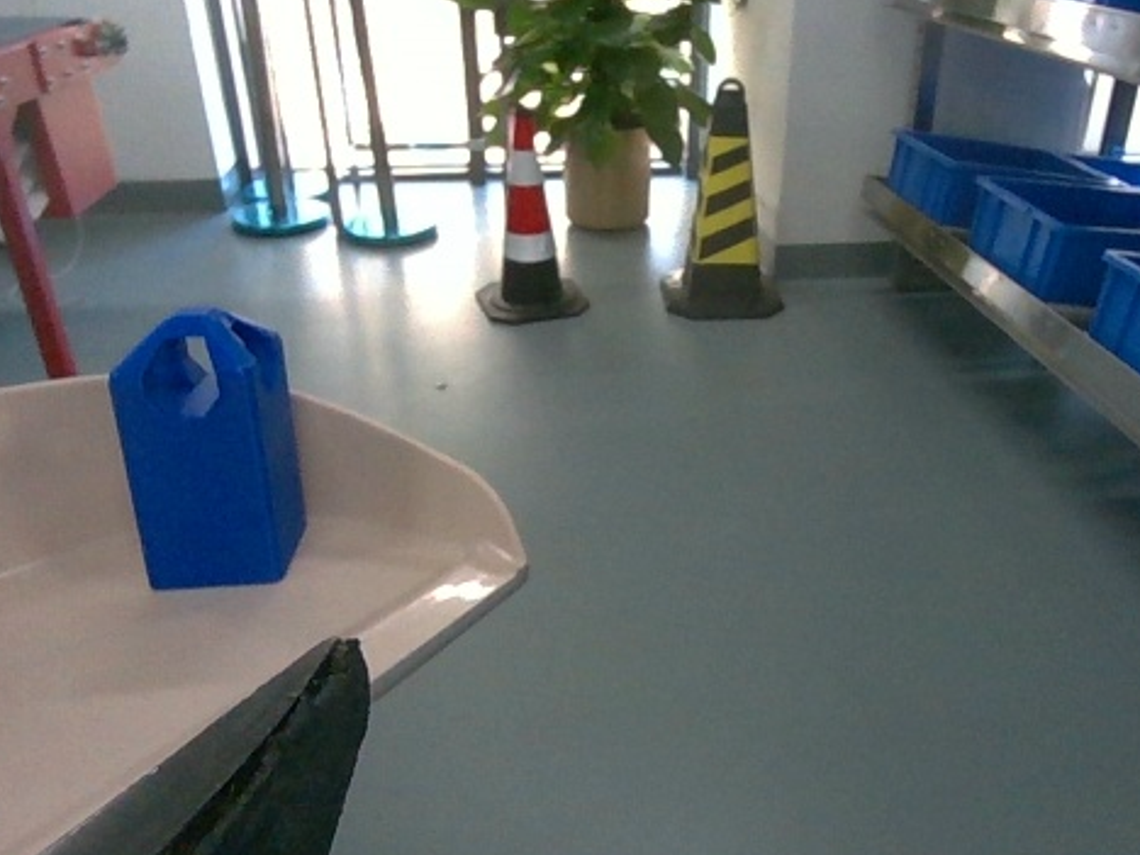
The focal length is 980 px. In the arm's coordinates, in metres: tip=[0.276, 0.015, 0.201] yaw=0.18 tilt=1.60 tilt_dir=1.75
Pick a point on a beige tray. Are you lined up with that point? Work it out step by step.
Beige tray: at (35, 695)
Going straight down, the gripper lands: below the image
Offset right in the image ≈ -0.204 m
Offset up in the image ≈ 0.130 m
Image right, in the arm's axes = (cos(yaw), sin(yaw)) = (cos(0.18), sin(0.18)) = (0.984, 0.179)
Image up, in the arm's axes = (-sin(yaw), cos(yaw)) = (-0.179, 0.984)
Move = offset right × image right + offset up × image up = -0.204 × (0.984, 0.179) + 0.130 × (-0.179, 0.984) = (-0.224, 0.091) m
Goal = tip + move = (0.276, 0.015) + (-0.224, 0.091) = (0.052, 0.106) m
Length of the move = √((-0.224)² + 0.091²) = 0.242 m
Lined up (within 0.02 m)? 0.242 ≥ 0.02, so no
